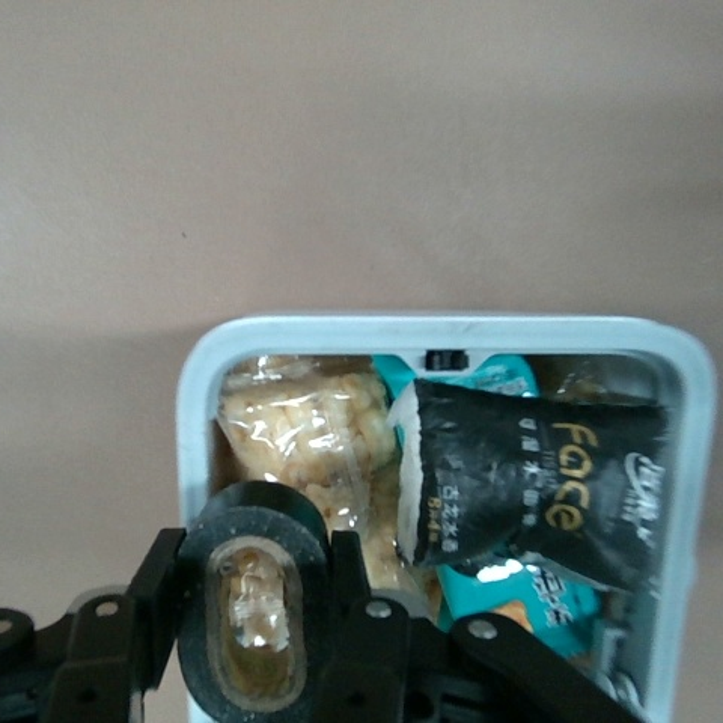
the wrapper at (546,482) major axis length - 77 millimetres
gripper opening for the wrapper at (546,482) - 47 millimetres
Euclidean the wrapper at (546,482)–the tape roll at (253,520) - 83 millimetres
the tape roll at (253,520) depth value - 142 millimetres
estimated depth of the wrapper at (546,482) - 162 millimetres
